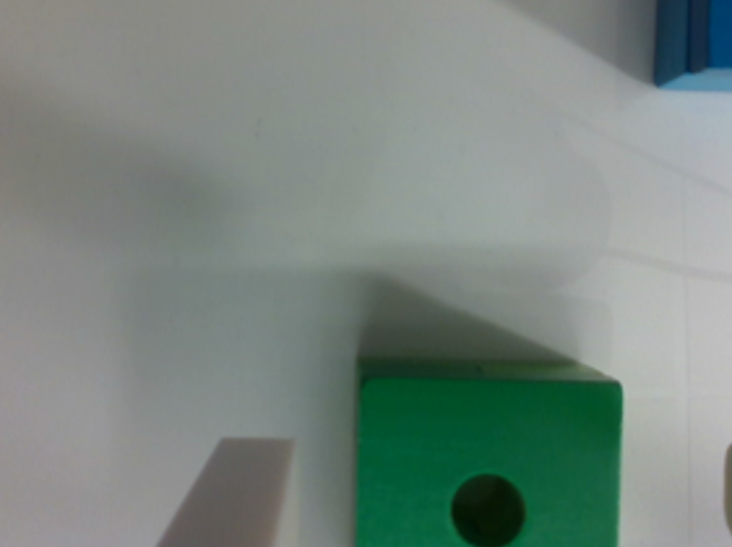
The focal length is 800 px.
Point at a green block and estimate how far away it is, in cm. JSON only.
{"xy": [488, 464], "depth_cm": 18.0}
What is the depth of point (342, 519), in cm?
21.1
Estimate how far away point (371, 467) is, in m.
0.181
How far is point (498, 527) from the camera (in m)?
0.189
